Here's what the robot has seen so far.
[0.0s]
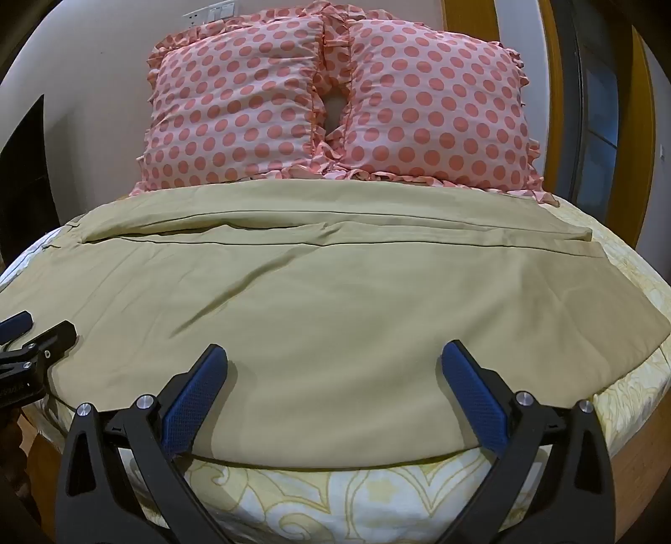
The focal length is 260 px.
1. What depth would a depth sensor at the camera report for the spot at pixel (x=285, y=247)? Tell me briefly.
Close to 20.2 centimeters.
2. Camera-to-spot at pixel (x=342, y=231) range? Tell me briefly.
Around 22.0 centimeters.
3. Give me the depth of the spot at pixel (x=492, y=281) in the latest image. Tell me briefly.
About 14.9 centimeters from the camera.
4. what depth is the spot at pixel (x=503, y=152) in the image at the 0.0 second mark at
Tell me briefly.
Its depth is about 36.2 centimeters.
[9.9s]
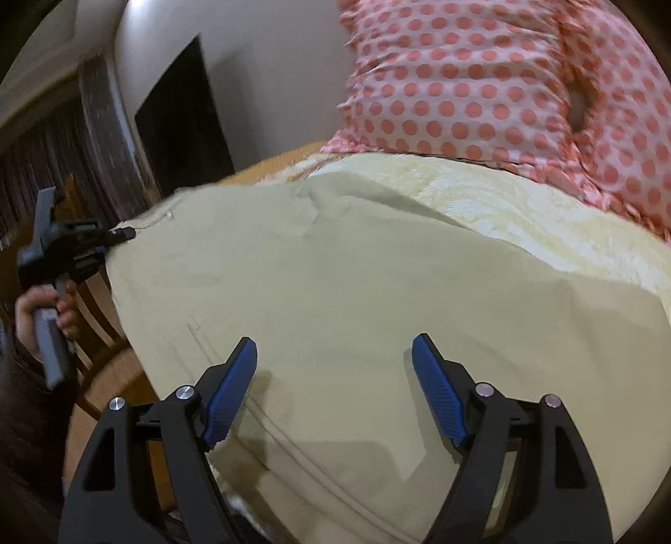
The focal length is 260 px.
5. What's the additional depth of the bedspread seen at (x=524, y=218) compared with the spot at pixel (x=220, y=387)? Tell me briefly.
Looks like 13.5 centimeters.
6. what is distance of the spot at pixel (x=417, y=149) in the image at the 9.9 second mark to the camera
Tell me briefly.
I'd estimate 41.4 centimeters.
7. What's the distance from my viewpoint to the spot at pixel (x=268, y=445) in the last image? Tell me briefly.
I'd say 9.2 centimeters.
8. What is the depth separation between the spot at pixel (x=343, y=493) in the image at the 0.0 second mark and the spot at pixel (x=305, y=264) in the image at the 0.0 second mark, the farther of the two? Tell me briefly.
Around 11.7 centimeters deeper.
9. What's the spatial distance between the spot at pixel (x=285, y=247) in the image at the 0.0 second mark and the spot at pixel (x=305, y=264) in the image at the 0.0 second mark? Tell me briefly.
approx 3.0 centimeters
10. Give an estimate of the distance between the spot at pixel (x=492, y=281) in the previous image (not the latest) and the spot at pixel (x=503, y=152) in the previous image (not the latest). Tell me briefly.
It's about 37.1 centimeters.
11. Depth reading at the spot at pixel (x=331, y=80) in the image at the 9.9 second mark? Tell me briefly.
About 57.5 centimeters from the camera.
